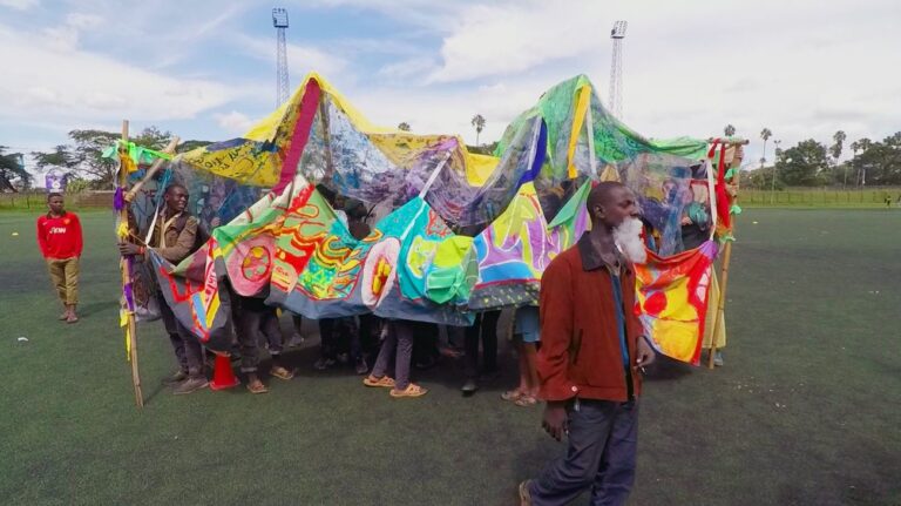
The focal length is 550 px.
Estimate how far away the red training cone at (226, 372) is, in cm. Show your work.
Opposite edges: (221, 354), (221, 390)
Physical span ≈ 32.7 cm
Span in the image = 390 - 354 = 36 px
Depth = focal length · physical span / span in the image = 550 · 32.7 / 36 = 499.6 cm
